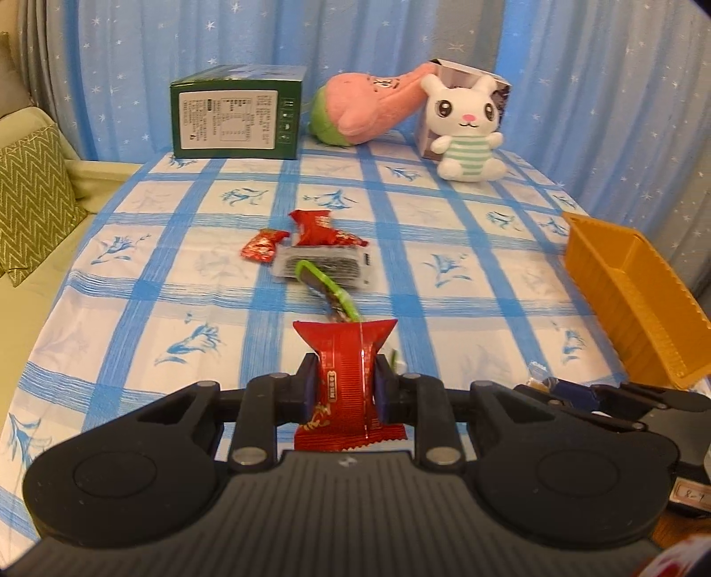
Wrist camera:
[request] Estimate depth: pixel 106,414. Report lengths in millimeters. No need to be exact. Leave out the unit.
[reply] 177
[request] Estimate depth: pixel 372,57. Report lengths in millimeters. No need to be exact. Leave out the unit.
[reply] 688
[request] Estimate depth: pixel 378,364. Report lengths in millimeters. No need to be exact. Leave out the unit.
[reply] 127
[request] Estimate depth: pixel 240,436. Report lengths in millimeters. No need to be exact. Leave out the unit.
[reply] 66
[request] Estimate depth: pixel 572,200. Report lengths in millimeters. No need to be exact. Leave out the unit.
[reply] 566
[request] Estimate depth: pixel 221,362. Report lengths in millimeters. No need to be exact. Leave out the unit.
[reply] 230
